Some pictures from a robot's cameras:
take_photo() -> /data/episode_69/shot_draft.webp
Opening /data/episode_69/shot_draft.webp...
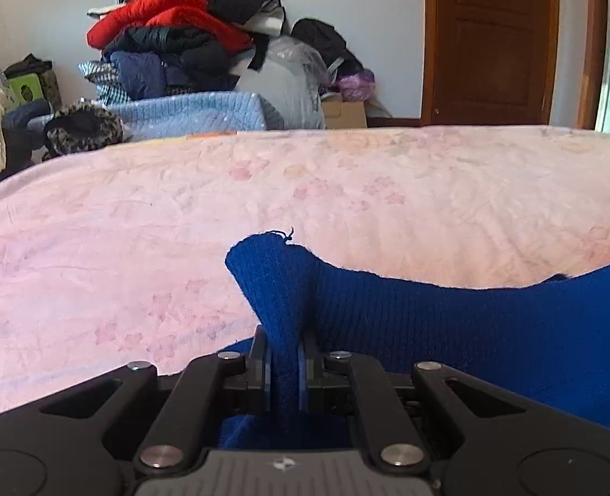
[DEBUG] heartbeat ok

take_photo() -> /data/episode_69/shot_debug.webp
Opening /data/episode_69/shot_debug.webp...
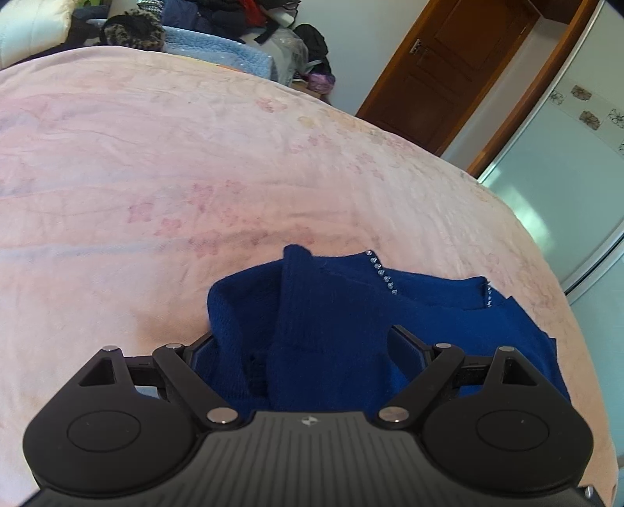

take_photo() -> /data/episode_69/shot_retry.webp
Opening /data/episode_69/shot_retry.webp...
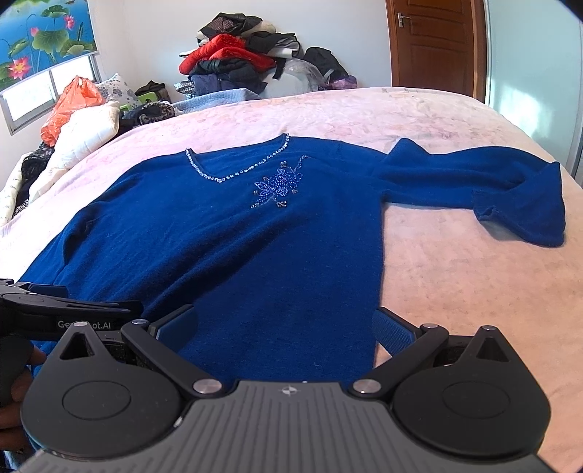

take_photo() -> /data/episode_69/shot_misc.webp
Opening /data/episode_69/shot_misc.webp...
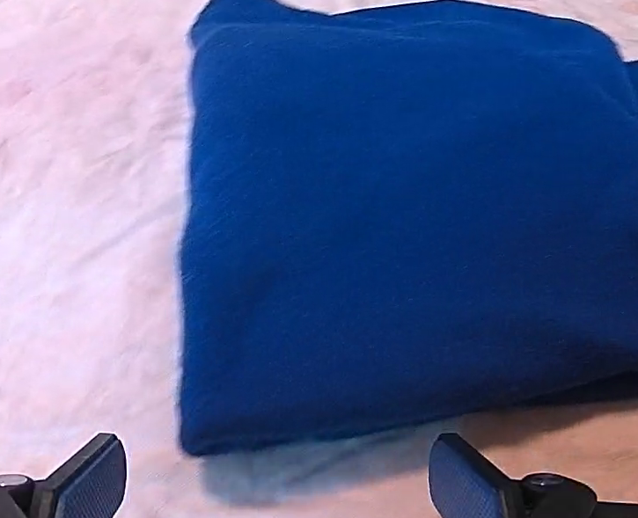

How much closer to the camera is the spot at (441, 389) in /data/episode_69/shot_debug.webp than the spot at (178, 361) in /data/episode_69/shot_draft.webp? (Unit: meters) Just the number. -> 0.18
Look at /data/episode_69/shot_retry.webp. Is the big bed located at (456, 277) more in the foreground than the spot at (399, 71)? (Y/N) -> Y
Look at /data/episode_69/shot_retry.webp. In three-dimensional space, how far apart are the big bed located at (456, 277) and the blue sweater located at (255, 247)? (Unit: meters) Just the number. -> 0.18
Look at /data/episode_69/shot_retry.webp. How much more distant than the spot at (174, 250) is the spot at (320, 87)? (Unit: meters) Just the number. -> 1.59
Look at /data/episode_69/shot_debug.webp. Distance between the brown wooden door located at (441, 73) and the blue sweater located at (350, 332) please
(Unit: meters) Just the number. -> 2.49
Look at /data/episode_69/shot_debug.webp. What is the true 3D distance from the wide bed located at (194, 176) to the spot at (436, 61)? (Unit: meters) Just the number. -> 2.41
